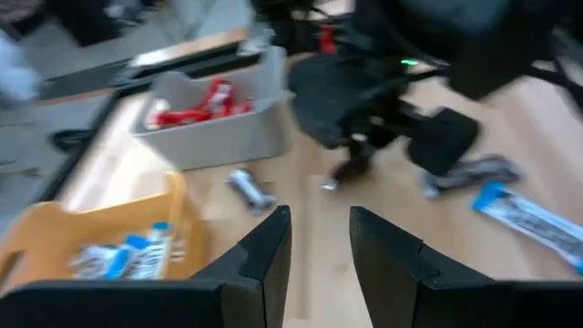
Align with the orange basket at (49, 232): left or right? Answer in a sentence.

Compared with the jaws, the orange basket at (49, 232) is off to the left.

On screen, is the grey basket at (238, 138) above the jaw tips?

Yes.

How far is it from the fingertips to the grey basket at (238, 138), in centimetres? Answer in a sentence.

From the fingertips, the distance to the grey basket at (238, 138) comes to 26.2 centimetres.

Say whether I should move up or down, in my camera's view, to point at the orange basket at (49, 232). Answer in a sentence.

In the wrist camera image, pointing straight at the orange basket at (49, 232) requires the gripper to move down.

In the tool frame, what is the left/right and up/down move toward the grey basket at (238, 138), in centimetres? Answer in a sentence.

It's 7.8 centimetres to the left and 3.3 centimetres down in the gripper's frame.

